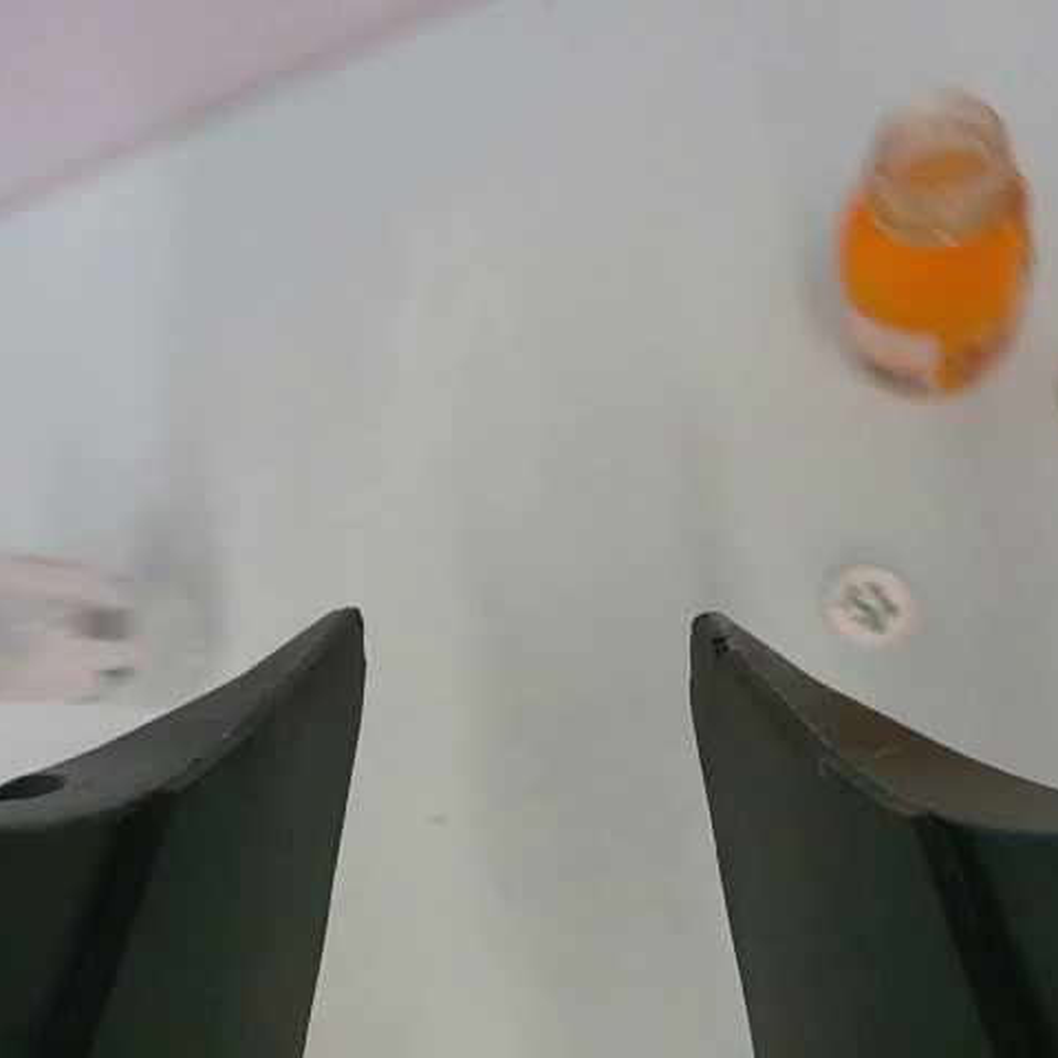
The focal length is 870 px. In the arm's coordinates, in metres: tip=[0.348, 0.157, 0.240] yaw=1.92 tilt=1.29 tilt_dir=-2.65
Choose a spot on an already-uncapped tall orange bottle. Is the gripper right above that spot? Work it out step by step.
Already-uncapped tall orange bottle: pixel (935, 232)
Spot straight below the gripper: (771, 756)
Error right in the image ≈ 0.084 m
Error up in the image ≈ 0.139 m
Image right, in the arm's axes = (cos(yaw), sin(yaw)) = (cos(1.92), sin(1.92)) = (-0.342, 0.940)
Image up, in the arm's axes = (-sin(yaw), cos(yaw)) = (-0.940, -0.342)
Move = error right × image right + error up × image up = 0.084 × (-0.342, 0.940) + 0.139 × (-0.940, -0.342) = (-0.159, 0.031) m
Target = tip + move = (0.348, 0.157) + (-0.159, 0.031) = (0.189, 0.188) m
Distance to move = √((-0.159)² + 0.031²) = 0.162 m
Lined up (within 0.02 m)? 0.162 ≥ 0.02, so no
